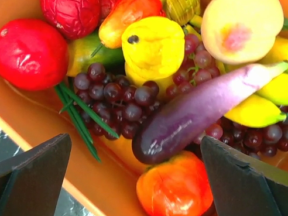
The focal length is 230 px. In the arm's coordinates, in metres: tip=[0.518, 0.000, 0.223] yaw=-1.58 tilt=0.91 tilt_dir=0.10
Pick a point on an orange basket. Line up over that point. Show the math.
Orange basket: at (30, 111)
Spot straight below the gripper: (146, 133)
Gap right in the picture ≈ -0.134 m
Gap up in the picture ≈ 0.020 m
Picture right, in the arm's axes = (cos(yaw), sin(yaw)) = (cos(-1.58), sin(-1.58)) = (-0.009, -1.000)
Picture up, in the arm's axes = (-sin(yaw), cos(yaw)) = (1.000, -0.009)
Move = gap right · picture right + gap up · picture up = -0.134 · (-0.009, -1.000) + 0.020 · (1.000, -0.009) = (0.021, 0.134) m
Target = tip + move = (0.518, 0.000) + (0.021, 0.134) = (0.539, 0.134) m
Distance to move = √(0.021² + 0.134²) = 0.136 m
Lined up to begin with (within 0.02 m)? 0.136 ≥ 0.02, so no
